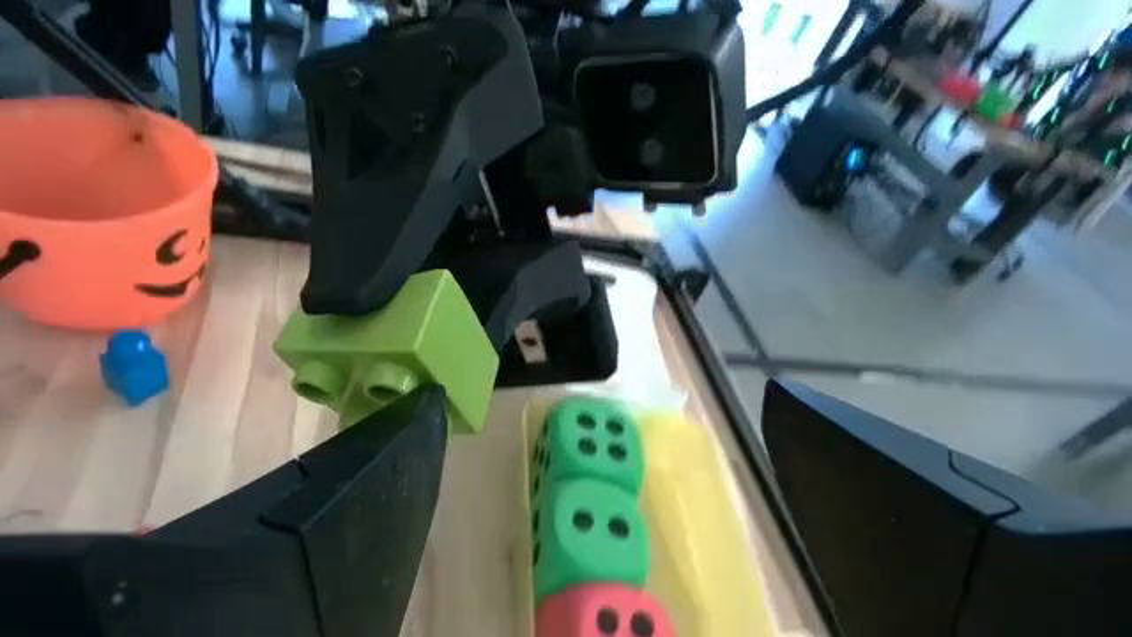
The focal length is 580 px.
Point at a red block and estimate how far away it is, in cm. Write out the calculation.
Location: (595, 609)
Edge pixels: (538, 610), (664, 610)
Apparent size = 664 - 538 = 126 px
Actual size ≈ 8.4 cm
Depth = focal length × actual size / apparent size = 580 × 8.4 / 126 = 38.7 cm
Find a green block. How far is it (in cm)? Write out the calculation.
Location: (363, 360)
Edge pixels: (304, 395), (488, 339)
Apparent size = √((488 - 304)² + (395 - 339)²) = 192 px
Actual size ≈ 3.5 cm
Depth = focal length × actual size / apparent size = 580 × 3.5 / 192 = 10.6 cm
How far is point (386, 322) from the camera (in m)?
0.101
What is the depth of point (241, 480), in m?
0.434
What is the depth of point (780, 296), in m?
2.567
